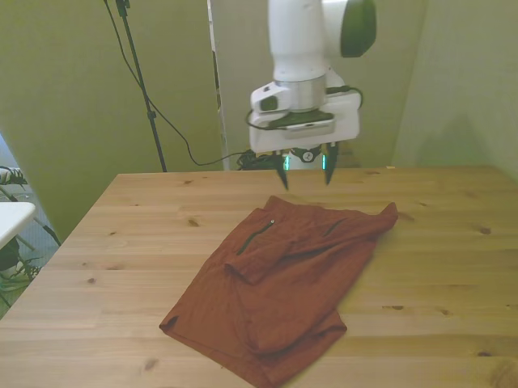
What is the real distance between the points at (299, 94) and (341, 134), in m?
0.120
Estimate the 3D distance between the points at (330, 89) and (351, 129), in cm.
8.2
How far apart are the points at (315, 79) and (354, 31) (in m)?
0.106
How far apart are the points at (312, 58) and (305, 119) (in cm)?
10.5
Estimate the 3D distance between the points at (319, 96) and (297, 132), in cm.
7.7
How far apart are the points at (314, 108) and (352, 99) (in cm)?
6.8
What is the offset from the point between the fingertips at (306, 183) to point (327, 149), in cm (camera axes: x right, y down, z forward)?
3.2, -6.2, -5.1
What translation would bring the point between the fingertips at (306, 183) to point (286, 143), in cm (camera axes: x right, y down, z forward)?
-4.7, -7.0, -6.9
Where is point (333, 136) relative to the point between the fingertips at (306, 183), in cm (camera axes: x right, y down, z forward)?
3.9, -8.2, -7.3
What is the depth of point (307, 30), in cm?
46.1
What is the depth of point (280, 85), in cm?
51.6
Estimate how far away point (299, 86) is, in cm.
50.3
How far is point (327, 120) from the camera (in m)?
0.562
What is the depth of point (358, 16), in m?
0.505
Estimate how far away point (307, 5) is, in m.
0.447
